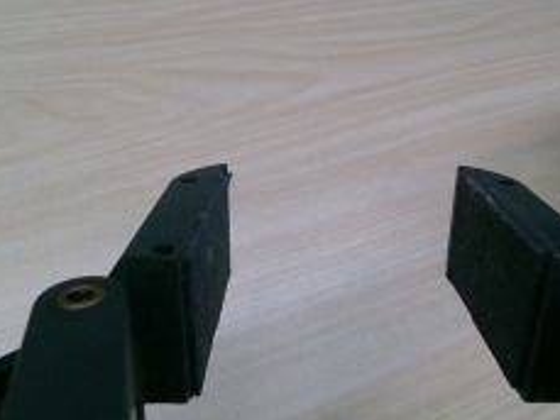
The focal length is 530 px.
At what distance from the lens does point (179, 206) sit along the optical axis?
0.093 meters

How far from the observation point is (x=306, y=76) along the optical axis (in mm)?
240

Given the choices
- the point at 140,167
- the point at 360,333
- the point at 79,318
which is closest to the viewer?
the point at 79,318

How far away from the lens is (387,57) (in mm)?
260

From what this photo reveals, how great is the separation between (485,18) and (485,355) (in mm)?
214

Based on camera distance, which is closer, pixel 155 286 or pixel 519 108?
pixel 155 286

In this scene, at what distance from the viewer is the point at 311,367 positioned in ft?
0.508

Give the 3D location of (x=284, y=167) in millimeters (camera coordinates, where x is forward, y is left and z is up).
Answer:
(204, -2, 16)

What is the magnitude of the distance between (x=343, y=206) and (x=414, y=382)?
0.223 ft

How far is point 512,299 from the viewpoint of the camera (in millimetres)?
86

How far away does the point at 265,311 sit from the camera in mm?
164

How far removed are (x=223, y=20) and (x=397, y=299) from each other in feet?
0.532

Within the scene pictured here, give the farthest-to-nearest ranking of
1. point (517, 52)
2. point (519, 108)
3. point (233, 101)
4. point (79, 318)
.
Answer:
point (517, 52) → point (519, 108) → point (233, 101) → point (79, 318)

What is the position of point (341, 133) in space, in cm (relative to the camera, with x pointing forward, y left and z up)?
(22.0, -2.6, 3.2)

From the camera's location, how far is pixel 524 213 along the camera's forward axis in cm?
8.8

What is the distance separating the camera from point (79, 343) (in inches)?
2.57

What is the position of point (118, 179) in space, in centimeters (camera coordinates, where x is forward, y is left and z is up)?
(18.8, 5.6, 1.1)

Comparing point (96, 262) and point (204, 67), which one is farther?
point (204, 67)

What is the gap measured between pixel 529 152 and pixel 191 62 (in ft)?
0.507

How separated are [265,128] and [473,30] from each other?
15.1 centimetres

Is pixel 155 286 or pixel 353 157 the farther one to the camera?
pixel 353 157

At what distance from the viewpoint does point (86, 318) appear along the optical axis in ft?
0.229

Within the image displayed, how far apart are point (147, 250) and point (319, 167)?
13.4 cm
